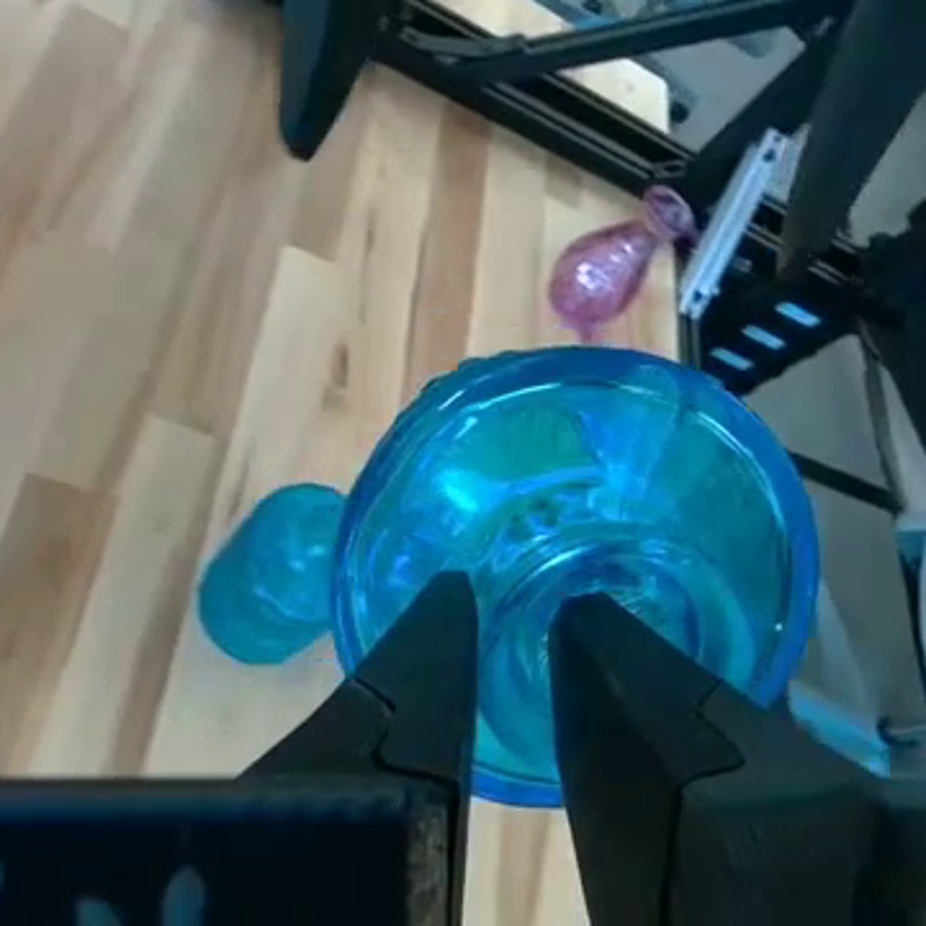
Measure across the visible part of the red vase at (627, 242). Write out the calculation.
Actual span: about 11.3 cm
Edges: (558, 318), (673, 194)
Span in the image = sqrt((673 - 558)^2 + (318 - 194)^2) = 169 px
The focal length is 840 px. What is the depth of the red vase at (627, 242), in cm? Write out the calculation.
Distance = focal length * actual span / span in the image = 840 * 11.3 / 169 = 56.2 cm
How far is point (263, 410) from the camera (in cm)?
46.4
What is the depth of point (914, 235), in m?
0.775
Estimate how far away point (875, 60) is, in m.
0.125
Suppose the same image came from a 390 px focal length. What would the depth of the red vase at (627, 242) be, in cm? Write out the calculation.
Distance = focal length * actual span / span in the image = 390 * 11.3 / 169 = 26.1 cm
